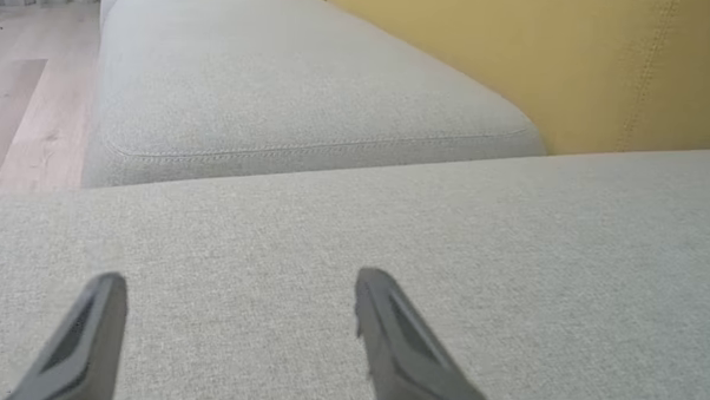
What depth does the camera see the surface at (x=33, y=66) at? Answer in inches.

80.6 inches

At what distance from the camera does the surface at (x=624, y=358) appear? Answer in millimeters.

301 millimeters

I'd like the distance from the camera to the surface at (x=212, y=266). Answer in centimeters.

33.4 centimeters

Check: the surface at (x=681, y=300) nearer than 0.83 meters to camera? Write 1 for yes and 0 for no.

1

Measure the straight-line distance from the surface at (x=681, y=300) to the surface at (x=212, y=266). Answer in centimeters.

26.0 centimeters

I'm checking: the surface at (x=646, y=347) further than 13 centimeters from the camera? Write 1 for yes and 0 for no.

1

